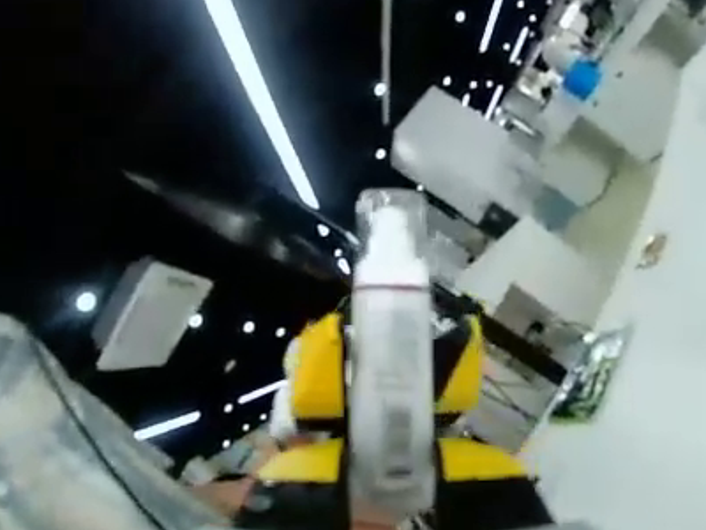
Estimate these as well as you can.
Of the surface at x=419, y=477 and the surface at x=660, y=340, which lies nearer to the camera?
It's the surface at x=419, y=477.
Less than 0.3 meters from the camera: is that where the surface at x=299, y=386 is? True or false?
true
How far off is the surface at x=698, y=276 from whoever took this picture?
About 0.287 meters from the camera.
The surface at x=447, y=244 and the surface at x=396, y=493: which of them is farther from the lens?
The surface at x=447, y=244 is further away.
Does the surface at x=332, y=386 fall at a range of less than 0.2 meters from the camera? True or false?
true
How far from the surface at x=660, y=340 is the surface at x=299, y=386?
Close to 0.413 meters.
How far is the surface at x=447, y=244 located from the surface at x=419, y=477?
That's roughly 5.524 meters.
